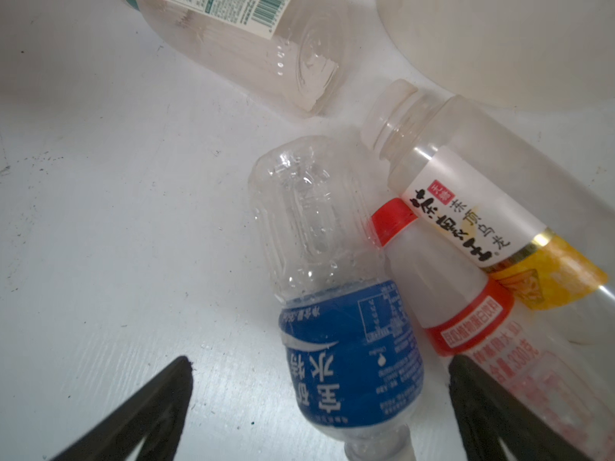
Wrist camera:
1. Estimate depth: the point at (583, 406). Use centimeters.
9.6
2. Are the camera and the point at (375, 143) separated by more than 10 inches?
no
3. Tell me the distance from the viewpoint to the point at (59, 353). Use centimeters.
19.4
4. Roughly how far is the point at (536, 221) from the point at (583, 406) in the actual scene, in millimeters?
70
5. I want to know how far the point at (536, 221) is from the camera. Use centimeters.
10.6
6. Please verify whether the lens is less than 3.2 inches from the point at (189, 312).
no
